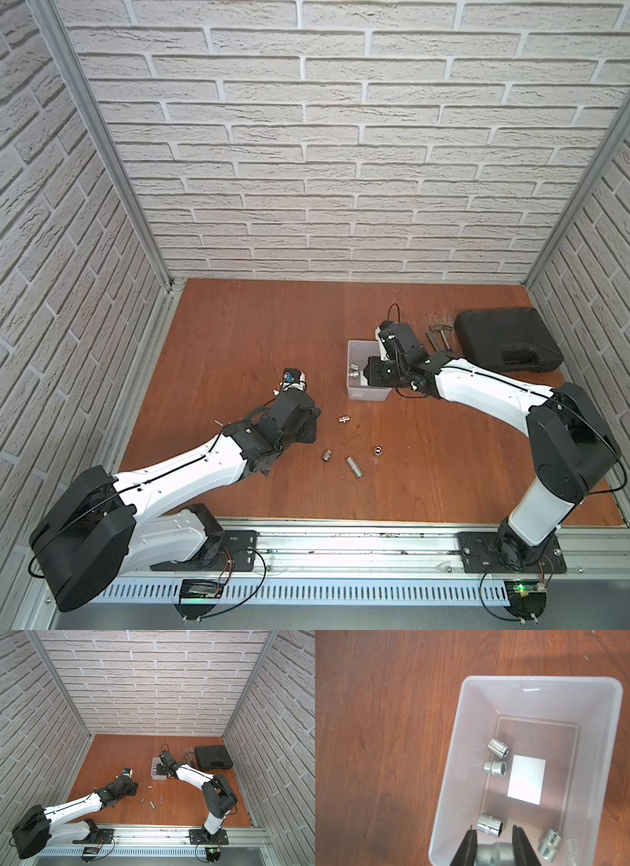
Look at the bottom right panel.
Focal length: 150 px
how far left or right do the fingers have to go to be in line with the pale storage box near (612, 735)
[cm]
Right 6.7 centimeters
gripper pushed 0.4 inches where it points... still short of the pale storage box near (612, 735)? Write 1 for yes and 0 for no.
1
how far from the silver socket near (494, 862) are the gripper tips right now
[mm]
25 millimeters
